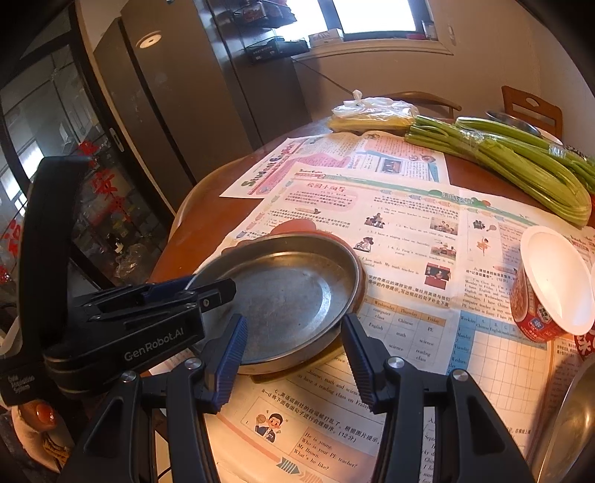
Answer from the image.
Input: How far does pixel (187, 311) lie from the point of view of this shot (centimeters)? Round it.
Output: 10
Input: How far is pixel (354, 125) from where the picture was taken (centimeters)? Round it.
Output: 42
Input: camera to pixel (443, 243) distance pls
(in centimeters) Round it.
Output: 20
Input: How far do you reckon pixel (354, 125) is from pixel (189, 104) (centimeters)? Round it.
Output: 76
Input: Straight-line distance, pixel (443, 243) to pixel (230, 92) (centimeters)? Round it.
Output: 85
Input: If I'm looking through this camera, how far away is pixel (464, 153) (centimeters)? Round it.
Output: 29
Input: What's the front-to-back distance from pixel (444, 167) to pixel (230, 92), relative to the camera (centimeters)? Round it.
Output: 36
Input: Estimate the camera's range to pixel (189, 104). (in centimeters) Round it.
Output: 73
